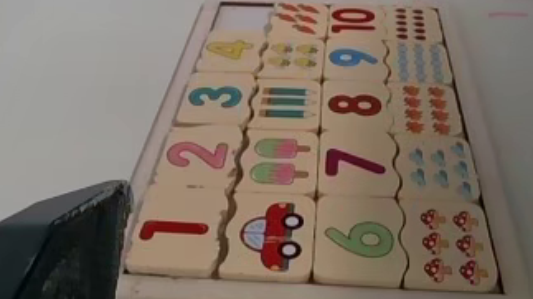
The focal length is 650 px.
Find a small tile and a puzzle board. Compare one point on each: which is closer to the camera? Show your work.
Small tile: pixel (446, 240), depth ≈ 20.8 cm
Puzzle board: pixel (317, 174), depth ≈ 23.4 cm
Compare the depths: 20.8 < 23.4
Closer to the camera: small tile
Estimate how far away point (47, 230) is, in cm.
7.1
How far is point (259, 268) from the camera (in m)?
0.20
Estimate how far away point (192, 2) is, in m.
0.35
